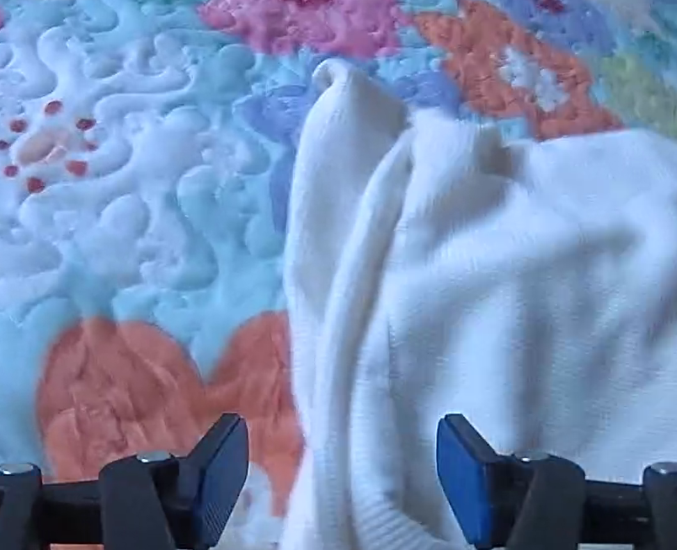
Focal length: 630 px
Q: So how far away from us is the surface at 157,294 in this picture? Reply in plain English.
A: The camera depth at the surface at 157,294 is 9 inches.
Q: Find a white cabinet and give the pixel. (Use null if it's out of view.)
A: null
